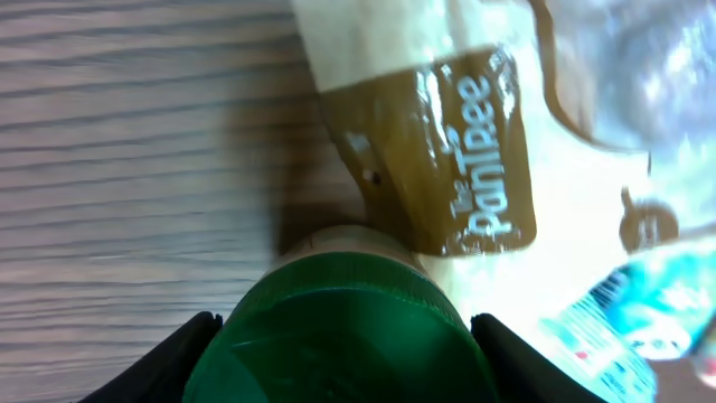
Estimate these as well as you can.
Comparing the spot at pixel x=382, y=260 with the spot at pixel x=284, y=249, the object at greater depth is the spot at pixel x=284, y=249.
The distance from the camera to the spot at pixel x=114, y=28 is 118 mm.
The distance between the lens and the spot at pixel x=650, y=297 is 173 mm.
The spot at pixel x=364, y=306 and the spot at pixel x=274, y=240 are 94 mm apart.
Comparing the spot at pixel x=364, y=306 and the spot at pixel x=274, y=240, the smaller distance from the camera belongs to the spot at pixel x=364, y=306.
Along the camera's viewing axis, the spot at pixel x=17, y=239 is 138 mm out.
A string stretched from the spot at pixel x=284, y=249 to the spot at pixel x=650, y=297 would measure 176 mm.
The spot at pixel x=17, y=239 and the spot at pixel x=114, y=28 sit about 90 mm from each other.
